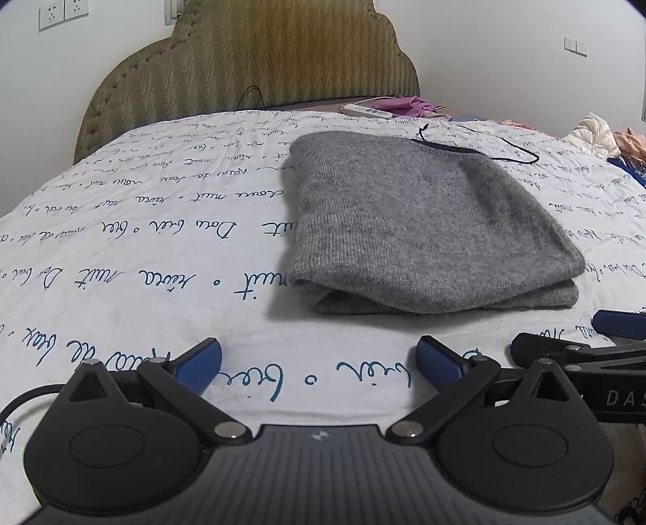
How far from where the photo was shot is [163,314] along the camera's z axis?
158mm

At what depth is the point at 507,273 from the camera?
0.512ft

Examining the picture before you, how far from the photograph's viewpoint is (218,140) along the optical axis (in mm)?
475

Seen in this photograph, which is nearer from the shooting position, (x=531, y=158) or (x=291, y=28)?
(x=531, y=158)

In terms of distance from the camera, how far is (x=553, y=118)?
4.396 feet

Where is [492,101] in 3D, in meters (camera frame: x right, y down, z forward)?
(1.188, -1.146, 1.591)

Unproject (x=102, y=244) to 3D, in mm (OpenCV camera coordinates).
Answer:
(-186, -21, 211)

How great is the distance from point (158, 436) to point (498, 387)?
9.9 centimetres

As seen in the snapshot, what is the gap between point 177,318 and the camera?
0.157 m

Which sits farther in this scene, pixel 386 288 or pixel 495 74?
pixel 495 74

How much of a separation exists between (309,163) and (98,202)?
0.845 feet

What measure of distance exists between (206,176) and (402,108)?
0.883 meters

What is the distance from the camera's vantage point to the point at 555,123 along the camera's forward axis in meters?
1.347

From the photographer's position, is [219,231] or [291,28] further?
[291,28]

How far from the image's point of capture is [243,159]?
380 millimetres

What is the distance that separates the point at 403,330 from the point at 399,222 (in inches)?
2.54

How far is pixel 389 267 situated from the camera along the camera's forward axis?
146mm

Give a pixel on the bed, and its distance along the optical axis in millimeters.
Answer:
(141, 250), 206 millimeters
